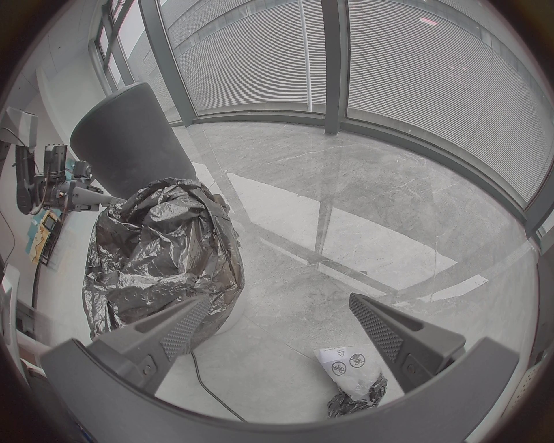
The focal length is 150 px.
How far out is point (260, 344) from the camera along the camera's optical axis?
0.255 metres

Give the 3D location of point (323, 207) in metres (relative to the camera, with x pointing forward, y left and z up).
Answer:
(0.421, -0.140, 0.043)

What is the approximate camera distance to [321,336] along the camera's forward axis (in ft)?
0.810

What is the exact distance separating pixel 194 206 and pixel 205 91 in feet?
4.947

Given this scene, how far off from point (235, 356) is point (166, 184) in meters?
0.352

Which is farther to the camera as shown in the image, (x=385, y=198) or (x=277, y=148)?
(x=277, y=148)

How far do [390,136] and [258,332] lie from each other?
0.933m

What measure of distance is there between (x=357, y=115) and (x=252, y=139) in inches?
23.26

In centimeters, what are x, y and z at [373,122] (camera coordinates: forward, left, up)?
(59.7, -51.2, 52.3)

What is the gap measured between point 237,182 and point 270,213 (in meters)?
0.210

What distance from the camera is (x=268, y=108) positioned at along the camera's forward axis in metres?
0.882

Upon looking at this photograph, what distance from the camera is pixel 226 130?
93.0cm

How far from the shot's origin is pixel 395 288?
264mm

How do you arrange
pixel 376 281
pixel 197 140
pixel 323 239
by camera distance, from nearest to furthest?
pixel 376 281
pixel 323 239
pixel 197 140

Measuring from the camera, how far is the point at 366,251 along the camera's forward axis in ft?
1.073

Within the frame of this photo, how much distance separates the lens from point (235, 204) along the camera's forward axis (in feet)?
1.600

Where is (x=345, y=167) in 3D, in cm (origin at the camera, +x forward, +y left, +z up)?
(50.6, -25.9, 20.3)

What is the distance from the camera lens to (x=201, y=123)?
1.232m

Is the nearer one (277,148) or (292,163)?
(292,163)

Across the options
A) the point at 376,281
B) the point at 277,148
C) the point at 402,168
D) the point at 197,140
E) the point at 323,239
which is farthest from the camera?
the point at 197,140

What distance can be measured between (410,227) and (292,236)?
344mm

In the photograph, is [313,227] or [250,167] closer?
[313,227]

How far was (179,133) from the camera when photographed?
1.232 metres
